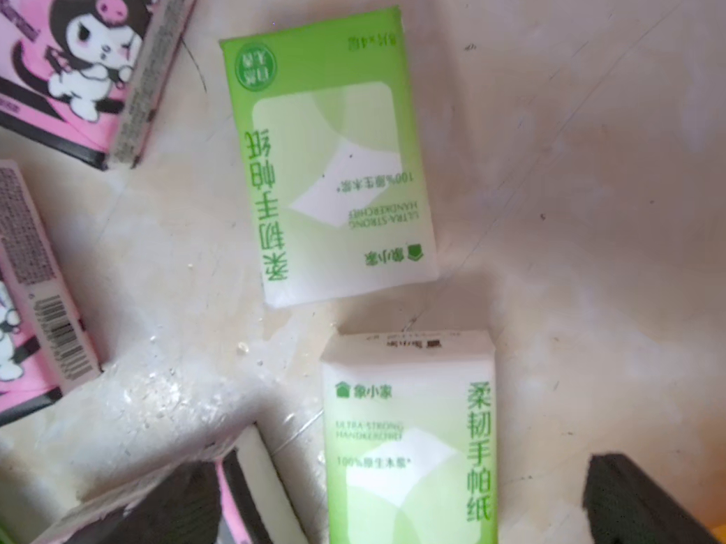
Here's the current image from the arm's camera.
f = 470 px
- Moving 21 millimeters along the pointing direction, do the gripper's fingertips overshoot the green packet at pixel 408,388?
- No.
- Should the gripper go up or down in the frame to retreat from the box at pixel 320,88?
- Down.
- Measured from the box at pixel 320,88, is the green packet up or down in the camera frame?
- Down.
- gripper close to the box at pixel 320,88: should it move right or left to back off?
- Right.
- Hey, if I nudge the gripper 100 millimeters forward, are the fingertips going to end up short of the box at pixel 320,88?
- No.
